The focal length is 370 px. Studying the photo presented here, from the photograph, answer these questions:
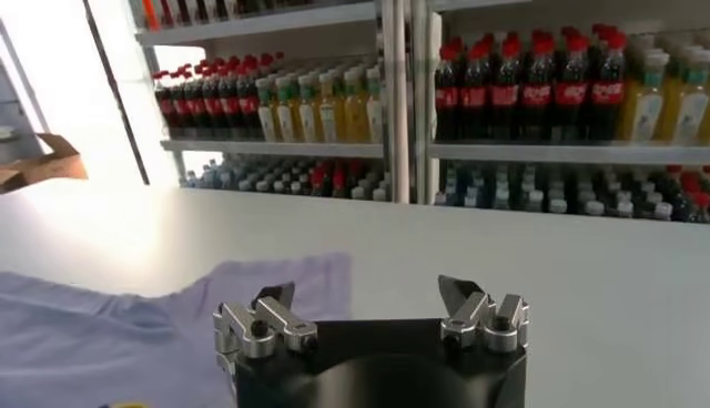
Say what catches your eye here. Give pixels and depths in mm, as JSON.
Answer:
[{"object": "shirt", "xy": [133, 320], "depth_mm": 347}]

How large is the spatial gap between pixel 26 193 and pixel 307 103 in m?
0.68

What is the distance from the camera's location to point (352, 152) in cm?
106.1

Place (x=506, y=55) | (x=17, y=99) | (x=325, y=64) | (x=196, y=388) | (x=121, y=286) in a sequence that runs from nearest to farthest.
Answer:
(x=196, y=388), (x=121, y=286), (x=506, y=55), (x=325, y=64), (x=17, y=99)

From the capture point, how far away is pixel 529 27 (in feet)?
3.57

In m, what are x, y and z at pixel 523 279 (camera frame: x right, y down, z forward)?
(0.157, 0.068, 0.351)

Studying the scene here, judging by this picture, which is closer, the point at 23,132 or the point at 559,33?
the point at 559,33

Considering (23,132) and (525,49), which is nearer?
(525,49)

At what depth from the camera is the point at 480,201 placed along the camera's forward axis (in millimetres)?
1028

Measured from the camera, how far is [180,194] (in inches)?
25.00

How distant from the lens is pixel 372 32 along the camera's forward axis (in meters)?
1.24

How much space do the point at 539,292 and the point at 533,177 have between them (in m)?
0.79

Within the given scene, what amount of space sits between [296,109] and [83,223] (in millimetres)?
676

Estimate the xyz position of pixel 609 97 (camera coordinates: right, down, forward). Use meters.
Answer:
(0.551, -0.245, 0.801)

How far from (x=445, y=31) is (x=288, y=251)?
0.95 meters

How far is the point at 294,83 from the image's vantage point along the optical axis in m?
1.10

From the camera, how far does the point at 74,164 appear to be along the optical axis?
2485mm

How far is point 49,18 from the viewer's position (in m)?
2.24
